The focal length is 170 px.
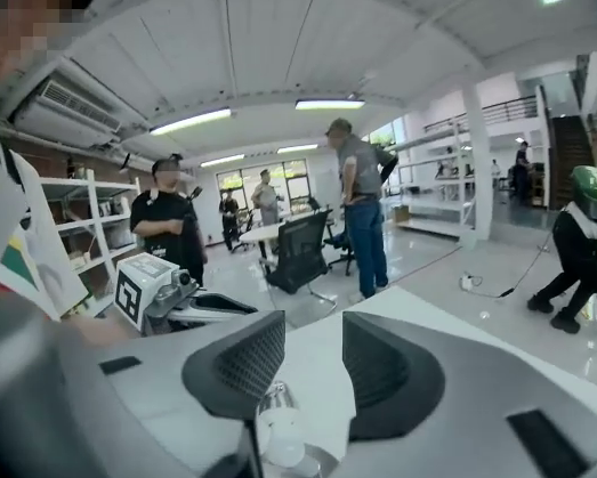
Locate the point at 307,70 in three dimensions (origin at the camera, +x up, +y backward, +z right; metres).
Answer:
(2.271, -1.720, 0.077)

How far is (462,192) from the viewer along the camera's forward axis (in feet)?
5.962

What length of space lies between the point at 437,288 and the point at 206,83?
12.210 ft

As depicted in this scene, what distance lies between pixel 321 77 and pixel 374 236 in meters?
2.408

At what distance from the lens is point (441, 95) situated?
180.8 centimetres

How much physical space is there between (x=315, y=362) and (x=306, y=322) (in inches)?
51.00

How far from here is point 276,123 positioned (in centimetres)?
319.7

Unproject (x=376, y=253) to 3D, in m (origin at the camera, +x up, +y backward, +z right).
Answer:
(-0.157, -1.613, 0.766)

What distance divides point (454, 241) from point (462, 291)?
1389 millimetres

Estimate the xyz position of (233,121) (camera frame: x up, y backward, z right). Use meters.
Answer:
(2.149, -2.715, -1.249)

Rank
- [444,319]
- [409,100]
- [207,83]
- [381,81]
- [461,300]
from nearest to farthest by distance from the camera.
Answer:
[444,319] < [461,300] < [207,83] < [381,81] < [409,100]

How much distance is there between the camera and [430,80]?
176.0 cm

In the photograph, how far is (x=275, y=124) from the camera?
324.5cm

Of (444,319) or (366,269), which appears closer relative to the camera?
(444,319)

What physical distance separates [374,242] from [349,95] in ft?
9.067

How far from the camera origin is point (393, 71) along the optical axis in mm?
1684

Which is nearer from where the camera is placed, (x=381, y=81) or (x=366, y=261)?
(x=366, y=261)

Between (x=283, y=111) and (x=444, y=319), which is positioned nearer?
(x=444, y=319)

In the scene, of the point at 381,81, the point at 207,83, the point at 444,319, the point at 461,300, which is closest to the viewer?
the point at 444,319

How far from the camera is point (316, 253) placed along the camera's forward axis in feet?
4.858

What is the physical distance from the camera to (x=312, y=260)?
145.8cm

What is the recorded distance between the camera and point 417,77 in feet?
5.684

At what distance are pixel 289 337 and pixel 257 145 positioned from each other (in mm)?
4552
